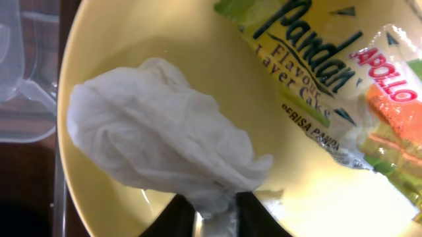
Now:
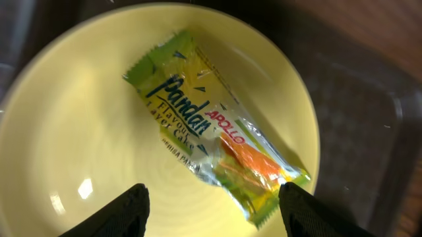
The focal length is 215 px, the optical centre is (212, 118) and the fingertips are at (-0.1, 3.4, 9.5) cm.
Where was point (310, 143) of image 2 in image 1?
out of view
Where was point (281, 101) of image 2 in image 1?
out of view
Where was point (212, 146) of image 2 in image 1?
[358, 110]
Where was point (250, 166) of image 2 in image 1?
[412, 137]
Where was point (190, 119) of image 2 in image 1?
[319, 69]
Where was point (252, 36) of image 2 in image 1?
out of view
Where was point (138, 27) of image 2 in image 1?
out of view
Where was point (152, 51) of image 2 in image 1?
out of view
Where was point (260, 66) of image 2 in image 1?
out of view
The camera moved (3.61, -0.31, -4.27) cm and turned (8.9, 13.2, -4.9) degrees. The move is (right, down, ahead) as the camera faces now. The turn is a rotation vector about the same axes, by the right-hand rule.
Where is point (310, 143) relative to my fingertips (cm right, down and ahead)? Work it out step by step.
Match in image 1: out of view, so can't triangulate
Depth ≈ 14.6 cm
Right of the camera = (x - centre x) * depth / focal length = (310 - 212) * 14.6 / 215 = 6.7 cm
Down from the camera = (y - centre y) * depth / focal length = (143 - 118) * 14.6 / 215 = 1.7 cm
From the fingertips = (right, down, depth) - fingertips = (6.7, 1.7, 14.6) - (-0.1, 3.4, 9.5) = (6.8, -1.7, 5.1) cm
If I closed now, would that point be between the fingertips? no
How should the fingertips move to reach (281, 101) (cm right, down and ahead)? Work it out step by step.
Match in image 1: out of view, so can't triangulate
Depth ≈ 14.1 cm
Right of the camera = (x - centre x) * depth / focal length = (281 - 212) * 14.1 / 215 = 4.5 cm
Down from the camera = (y - centre y) * depth / focal length = (101 - 118) * 14.1 / 215 = -1.1 cm
From the fingertips = (right, down, depth) - fingertips = (4.5, -1.1, 14.1) - (-0.1, 3.4, 9.5) = (4.6, -4.5, 4.6) cm
If I closed now, would that point be between the fingertips? no
